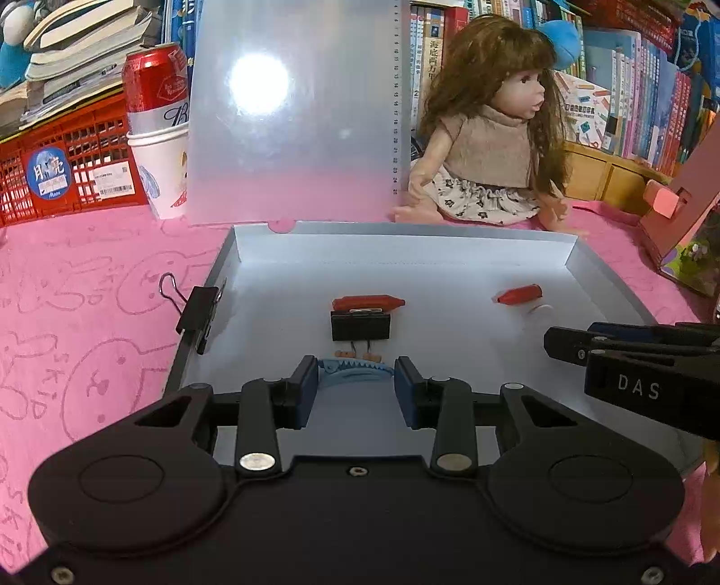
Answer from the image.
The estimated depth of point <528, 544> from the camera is 0.036 meters.
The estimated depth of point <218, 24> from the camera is 0.246 meters.
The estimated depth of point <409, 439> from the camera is 0.147 meters.
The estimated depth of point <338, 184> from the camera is 0.318 meters.
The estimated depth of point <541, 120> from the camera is 0.288 meters.
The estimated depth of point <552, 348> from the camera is 0.182 meters.
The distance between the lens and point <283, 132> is 0.297 meters.
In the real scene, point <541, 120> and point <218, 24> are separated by 0.352 meters, point to point.
